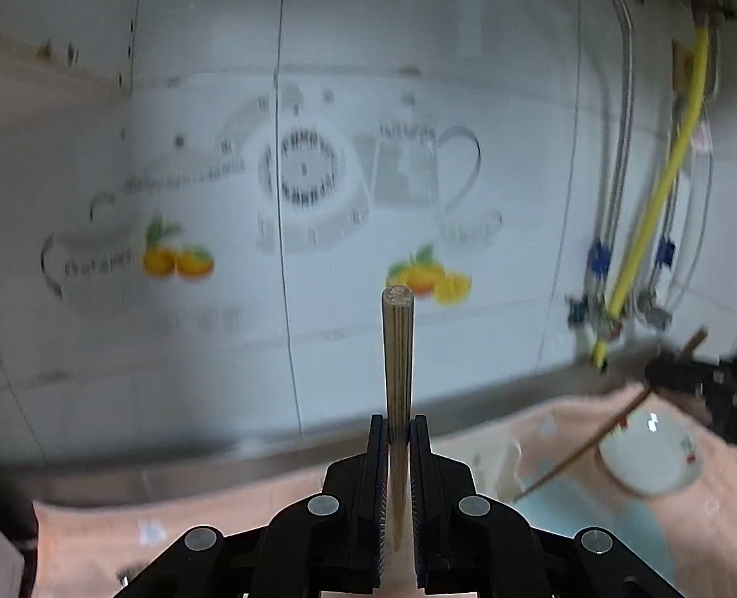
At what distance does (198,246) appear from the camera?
1.041 ft

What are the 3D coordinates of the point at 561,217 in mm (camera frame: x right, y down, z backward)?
(227, -100, -427)

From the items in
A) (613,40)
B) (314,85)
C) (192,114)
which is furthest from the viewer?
(613,40)

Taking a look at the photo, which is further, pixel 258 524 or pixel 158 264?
pixel 258 524

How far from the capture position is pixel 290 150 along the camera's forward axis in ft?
1.02

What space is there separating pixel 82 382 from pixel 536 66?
0.57 meters

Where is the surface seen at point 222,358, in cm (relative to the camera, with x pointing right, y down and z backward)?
(-14.2, 5.5, -36.3)

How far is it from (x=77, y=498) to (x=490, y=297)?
54.9 cm

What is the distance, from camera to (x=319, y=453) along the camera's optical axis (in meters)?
0.41

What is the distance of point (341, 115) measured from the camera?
12.30 inches

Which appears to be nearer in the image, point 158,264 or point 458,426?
point 158,264

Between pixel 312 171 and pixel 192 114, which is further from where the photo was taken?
pixel 312 171

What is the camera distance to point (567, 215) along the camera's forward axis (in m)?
0.43

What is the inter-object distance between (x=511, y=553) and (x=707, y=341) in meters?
0.71

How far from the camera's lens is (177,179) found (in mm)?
290

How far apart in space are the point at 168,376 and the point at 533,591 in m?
0.38

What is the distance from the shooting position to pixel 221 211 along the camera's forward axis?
12.29 inches

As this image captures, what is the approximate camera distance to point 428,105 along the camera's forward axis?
1.085ft

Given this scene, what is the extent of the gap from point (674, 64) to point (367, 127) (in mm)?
502

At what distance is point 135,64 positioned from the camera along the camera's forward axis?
238mm

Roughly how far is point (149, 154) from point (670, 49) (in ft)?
2.23

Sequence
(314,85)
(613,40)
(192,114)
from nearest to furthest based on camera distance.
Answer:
(192,114) → (314,85) → (613,40)

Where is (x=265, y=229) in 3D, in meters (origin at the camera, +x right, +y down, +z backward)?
(-0.089, -0.060, -0.331)
